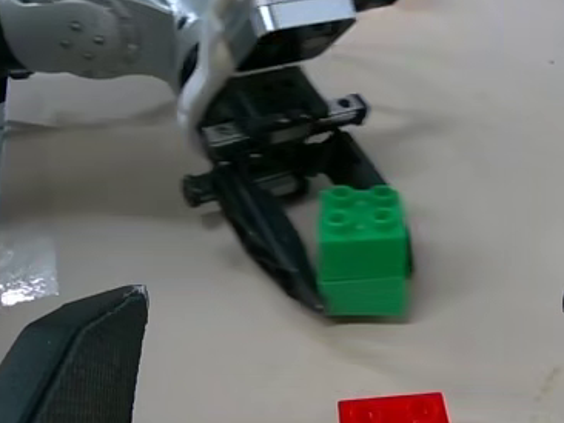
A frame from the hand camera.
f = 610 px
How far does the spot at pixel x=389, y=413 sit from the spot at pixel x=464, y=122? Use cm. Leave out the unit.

19.2

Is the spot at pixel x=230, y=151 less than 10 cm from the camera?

No

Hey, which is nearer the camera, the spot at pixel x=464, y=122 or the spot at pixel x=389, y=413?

spot at pixel x=389, y=413

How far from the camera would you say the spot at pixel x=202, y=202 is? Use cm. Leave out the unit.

27.3

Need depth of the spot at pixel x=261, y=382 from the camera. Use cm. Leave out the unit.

21.5

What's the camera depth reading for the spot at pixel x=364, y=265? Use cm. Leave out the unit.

21.2

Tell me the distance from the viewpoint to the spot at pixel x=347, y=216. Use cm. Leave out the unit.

21.2

